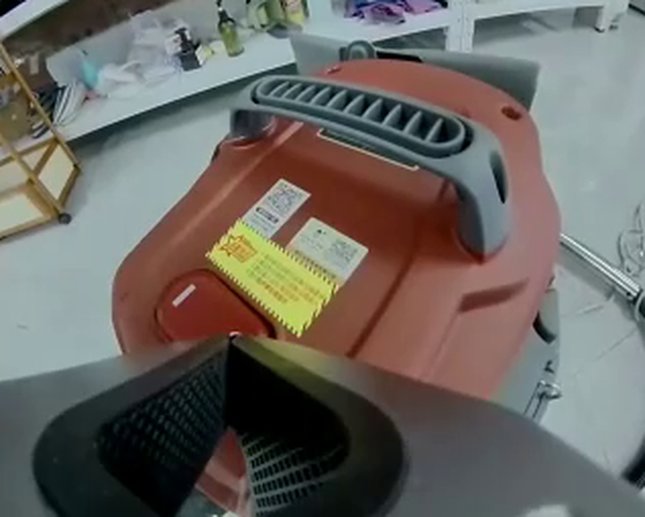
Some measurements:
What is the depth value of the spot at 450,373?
roughly 12.4cm
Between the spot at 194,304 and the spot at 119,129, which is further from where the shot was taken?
the spot at 119,129
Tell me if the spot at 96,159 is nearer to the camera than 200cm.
yes
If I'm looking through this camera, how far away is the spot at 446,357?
roughly 12.0cm
